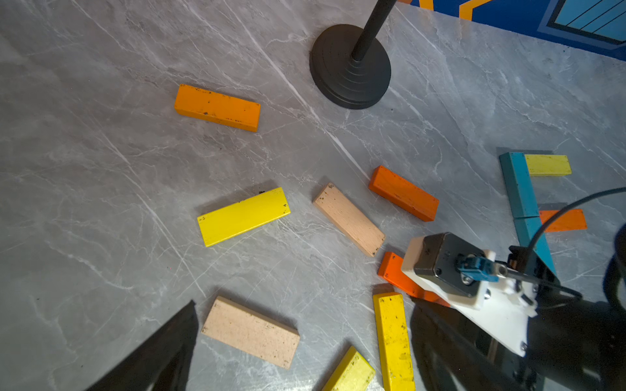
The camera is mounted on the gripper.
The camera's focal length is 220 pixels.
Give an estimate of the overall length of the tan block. 8.8 cm
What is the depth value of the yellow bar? 33.5 cm
